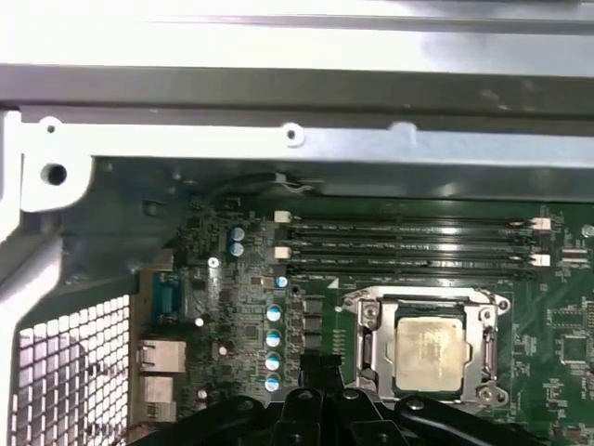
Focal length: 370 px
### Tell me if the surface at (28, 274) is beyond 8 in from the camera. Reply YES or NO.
NO

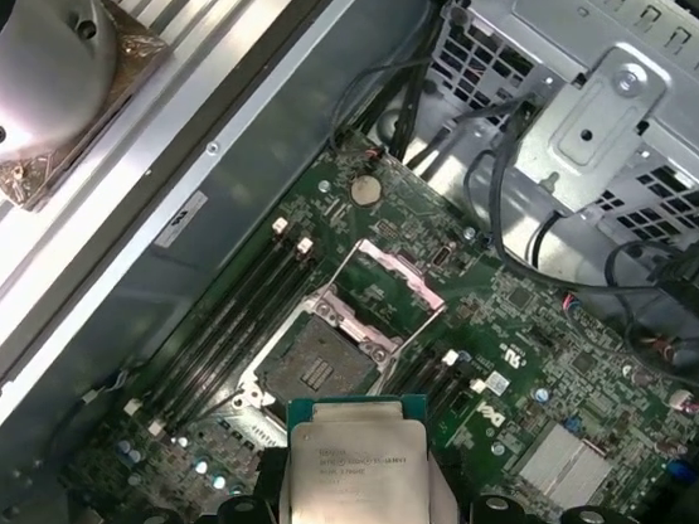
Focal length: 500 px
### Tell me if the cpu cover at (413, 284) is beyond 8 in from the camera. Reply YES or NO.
YES

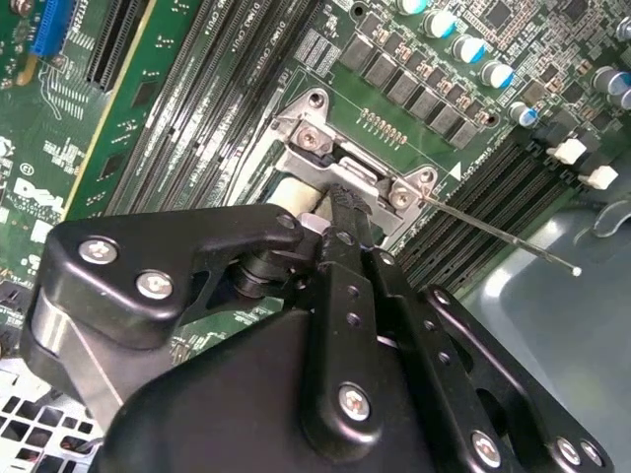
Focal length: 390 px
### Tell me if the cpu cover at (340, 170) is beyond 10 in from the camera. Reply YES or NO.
NO

